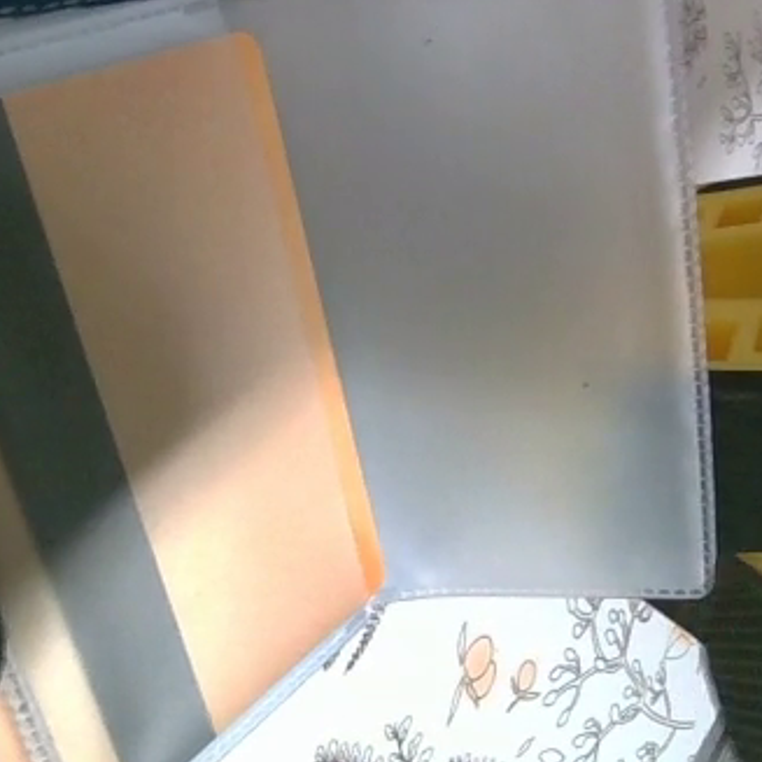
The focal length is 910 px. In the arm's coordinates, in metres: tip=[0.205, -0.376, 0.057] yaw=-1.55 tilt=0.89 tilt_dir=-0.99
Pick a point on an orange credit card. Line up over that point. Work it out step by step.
Orange credit card: pixel (210, 408)
Where the gripper would land: (182, 540)
Offset right in the picture ≈ 0.004 m
Offset up in the picture ≈ 0.016 m
Picture right, in the arm's axes = (cos(yaw), sin(yaw)) = (cos(-1.55), sin(-1.55)) = (0.021, -1.000)
Picture up, in the arm's axes = (-sin(yaw), cos(yaw)) = (1.000, 0.021)
Move = offset right × picture right + offset up × picture up = 0.004 × (0.021, -1.000) + 0.016 × (1.000, 0.021) = (0.016, -0.004) m
New position = tip + move = (0.205, -0.376) + (0.016, -0.004) = (0.221, -0.380) m
Distance to move = √(0.016² + (-0.004)²) = 0.016 m
Already lined up (within 0.02 m)? 0.016 < 0.02, so yes
